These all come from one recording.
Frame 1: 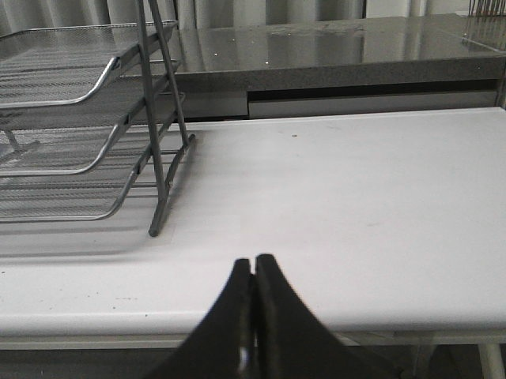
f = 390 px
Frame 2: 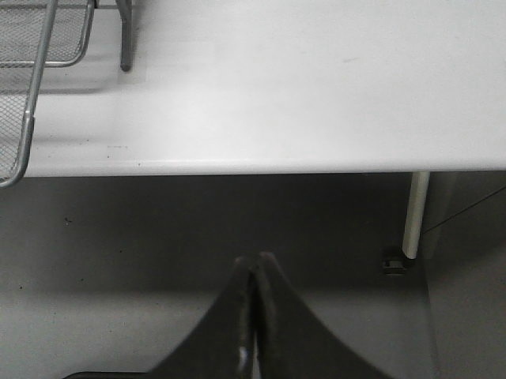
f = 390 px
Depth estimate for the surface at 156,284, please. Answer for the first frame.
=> roughly 37.4 cm
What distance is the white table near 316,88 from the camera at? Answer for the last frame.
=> roughly 42.0 cm
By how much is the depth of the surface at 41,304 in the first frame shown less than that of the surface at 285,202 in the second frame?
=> 77.6 cm
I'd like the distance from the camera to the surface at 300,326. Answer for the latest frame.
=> roughly 7.5 cm
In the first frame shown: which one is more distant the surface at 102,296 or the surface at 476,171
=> the surface at 476,171
